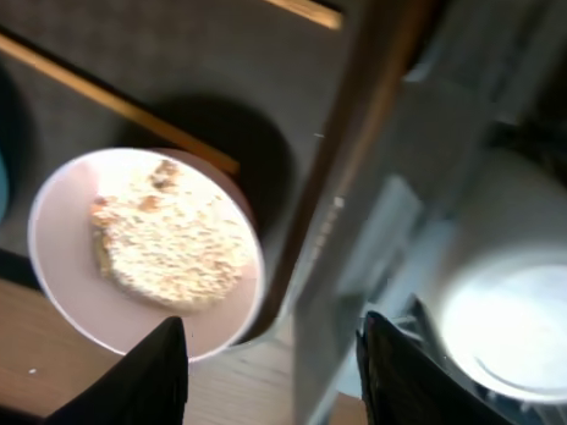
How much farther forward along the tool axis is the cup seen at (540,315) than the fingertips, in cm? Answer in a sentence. The axial distance from the jaws to the cup seen at (540,315) is 2.7 centimeters.
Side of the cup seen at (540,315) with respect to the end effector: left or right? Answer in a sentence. The lateral correction needed for the cup seen at (540,315) is to the right.
